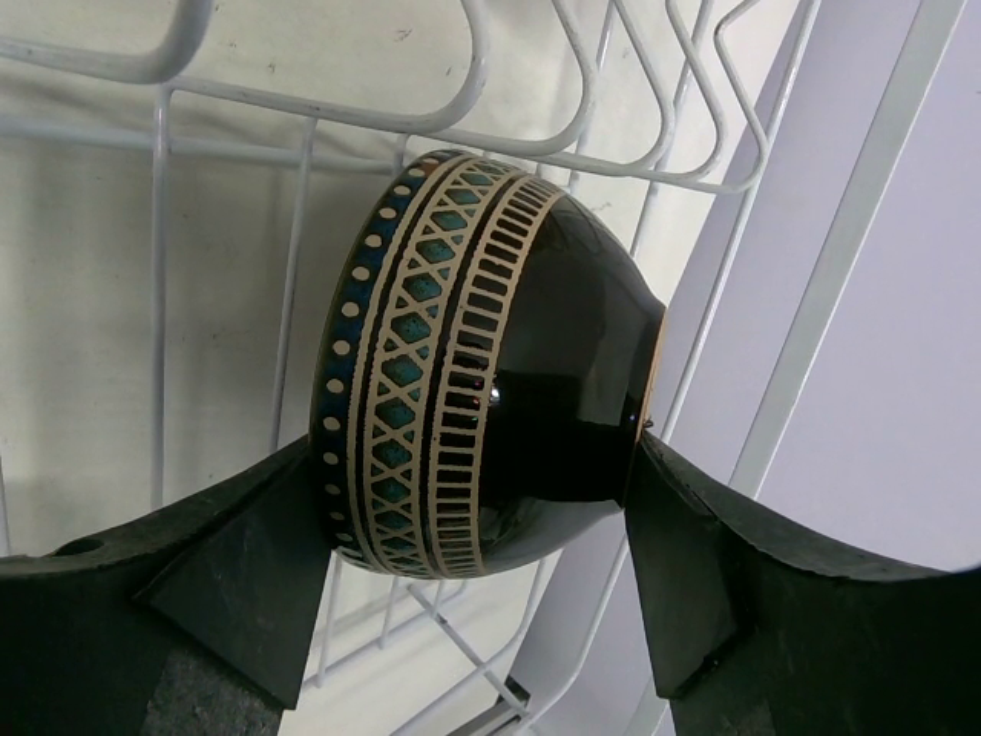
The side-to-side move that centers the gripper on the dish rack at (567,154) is 3 centimeters to the right.
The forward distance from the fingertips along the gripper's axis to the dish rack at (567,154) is 13 centimeters.
